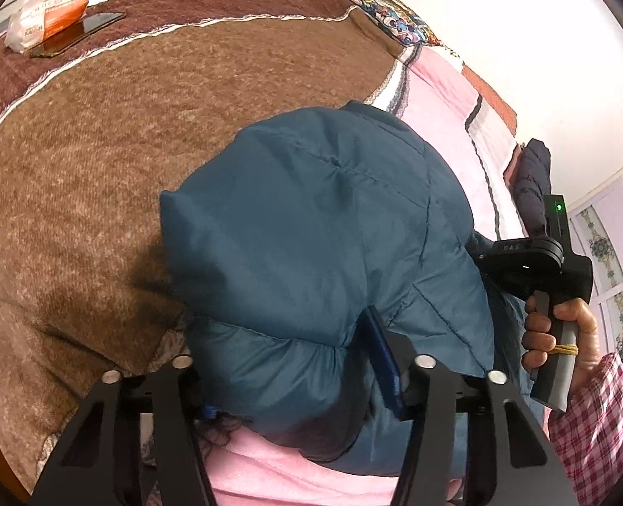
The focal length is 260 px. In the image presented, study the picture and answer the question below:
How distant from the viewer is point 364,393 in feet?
0.337

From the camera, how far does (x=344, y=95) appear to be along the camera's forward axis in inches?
12.67

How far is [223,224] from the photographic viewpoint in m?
0.081

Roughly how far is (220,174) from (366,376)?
104 mm

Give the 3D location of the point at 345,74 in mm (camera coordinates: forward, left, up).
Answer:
(368, -61, 305)

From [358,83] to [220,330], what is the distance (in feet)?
1.467

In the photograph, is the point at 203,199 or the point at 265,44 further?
the point at 265,44

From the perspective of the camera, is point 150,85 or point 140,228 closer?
point 140,228

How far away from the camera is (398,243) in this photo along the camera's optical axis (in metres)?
0.132

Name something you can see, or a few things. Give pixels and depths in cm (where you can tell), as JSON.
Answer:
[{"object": "phone", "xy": [76, 32]}, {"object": "checked sleeve", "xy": [593, 426]}, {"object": "teal quilted jacket", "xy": [326, 234], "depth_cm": 10.5}, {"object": "dark garment", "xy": [533, 176]}, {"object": "brown blanket", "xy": [139, 164], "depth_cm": 14.1}, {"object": "orange-white packet", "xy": [51, 9]}]

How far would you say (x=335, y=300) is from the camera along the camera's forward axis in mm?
102

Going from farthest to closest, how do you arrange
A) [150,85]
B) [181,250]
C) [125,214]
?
[150,85] → [125,214] → [181,250]

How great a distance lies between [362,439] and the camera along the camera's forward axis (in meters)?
0.100

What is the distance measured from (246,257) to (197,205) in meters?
0.024

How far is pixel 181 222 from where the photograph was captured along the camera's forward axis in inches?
3.03

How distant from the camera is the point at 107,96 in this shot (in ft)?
0.455

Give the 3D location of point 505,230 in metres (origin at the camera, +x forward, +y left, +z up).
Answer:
(0.535, -0.498, 0.057)

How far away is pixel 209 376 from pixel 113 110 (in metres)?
0.209
